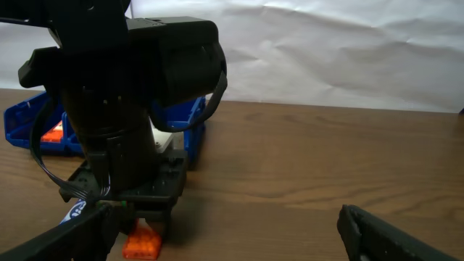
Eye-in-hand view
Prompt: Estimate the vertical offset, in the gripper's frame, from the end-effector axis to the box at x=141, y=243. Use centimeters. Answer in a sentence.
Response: The up/down move of the end effector in its own frame that lines it up with the box at x=141, y=243 is 14.9 cm down.

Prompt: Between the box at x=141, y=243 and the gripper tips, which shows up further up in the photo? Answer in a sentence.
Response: In the photo, the gripper tips appear further up.

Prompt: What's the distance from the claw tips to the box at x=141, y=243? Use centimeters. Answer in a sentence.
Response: From the fingertips, the distance to the box at x=141, y=243 comes to 19.9 cm.

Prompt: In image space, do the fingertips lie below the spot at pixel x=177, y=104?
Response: Yes.

